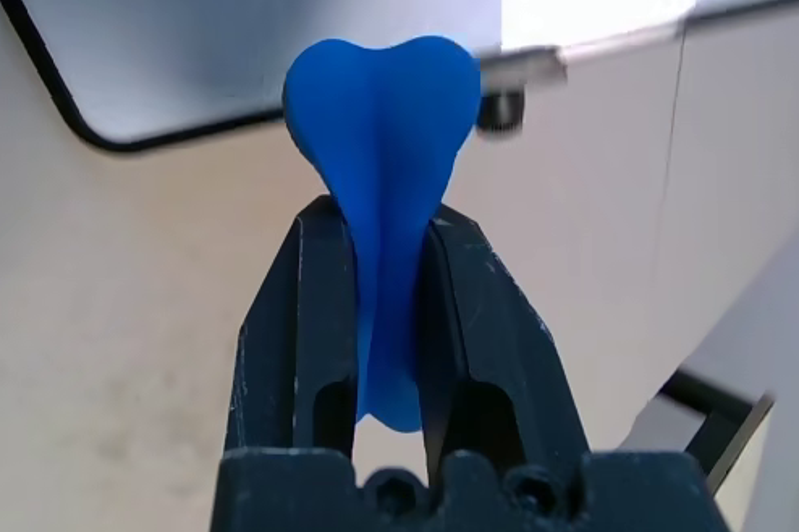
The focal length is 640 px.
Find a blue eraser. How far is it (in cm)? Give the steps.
Location: (382, 118)
Edge pixels: (382, 49), (382, 422)
Size in the image = 422 - 49 = 373 px
Physical size ≈ 6.4 cm
Depth = focal length × physical size / size in the image = 640 × 6.4 / 373 = 11.0 cm
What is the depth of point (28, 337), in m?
0.164
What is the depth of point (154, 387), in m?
0.191
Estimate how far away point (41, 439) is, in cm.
17.3
